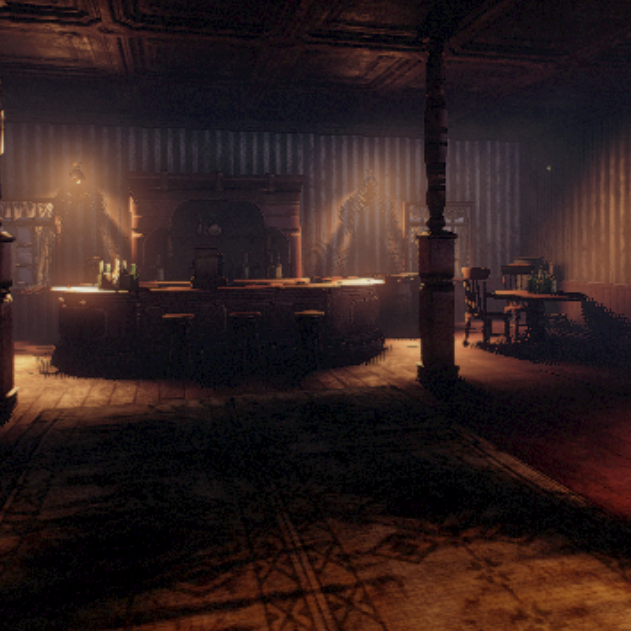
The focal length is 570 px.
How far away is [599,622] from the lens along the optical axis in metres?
2.34

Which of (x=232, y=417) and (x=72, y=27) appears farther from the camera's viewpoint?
(x=72, y=27)

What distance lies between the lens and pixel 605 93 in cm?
886

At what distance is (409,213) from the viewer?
1139 cm

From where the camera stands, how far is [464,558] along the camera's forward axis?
279 cm

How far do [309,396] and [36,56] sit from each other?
5.37 meters

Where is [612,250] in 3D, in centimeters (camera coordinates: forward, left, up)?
(968, -503, 115)

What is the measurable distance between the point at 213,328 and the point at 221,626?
18.7 ft

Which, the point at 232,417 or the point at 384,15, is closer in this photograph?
the point at 232,417

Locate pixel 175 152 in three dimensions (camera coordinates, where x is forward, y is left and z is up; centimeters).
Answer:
(1016, 257, 302)

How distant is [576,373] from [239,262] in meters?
5.83

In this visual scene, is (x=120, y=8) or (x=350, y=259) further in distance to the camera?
(x=350, y=259)

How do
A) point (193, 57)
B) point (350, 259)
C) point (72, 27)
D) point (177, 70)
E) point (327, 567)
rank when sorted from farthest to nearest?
1. point (350, 259)
2. point (177, 70)
3. point (193, 57)
4. point (72, 27)
5. point (327, 567)

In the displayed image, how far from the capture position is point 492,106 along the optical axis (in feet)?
31.3

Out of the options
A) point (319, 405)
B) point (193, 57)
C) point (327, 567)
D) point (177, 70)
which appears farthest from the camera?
point (177, 70)

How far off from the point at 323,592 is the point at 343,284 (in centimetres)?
629

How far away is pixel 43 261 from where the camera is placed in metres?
9.78

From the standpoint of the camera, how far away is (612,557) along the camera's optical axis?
2801 mm

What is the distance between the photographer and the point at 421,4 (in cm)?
546

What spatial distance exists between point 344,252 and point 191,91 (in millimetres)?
4292

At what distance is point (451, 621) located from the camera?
2.35m

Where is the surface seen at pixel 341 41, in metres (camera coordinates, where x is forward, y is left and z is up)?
(6.45, -0.30, 3.25)

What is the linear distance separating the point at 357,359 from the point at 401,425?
3.13m
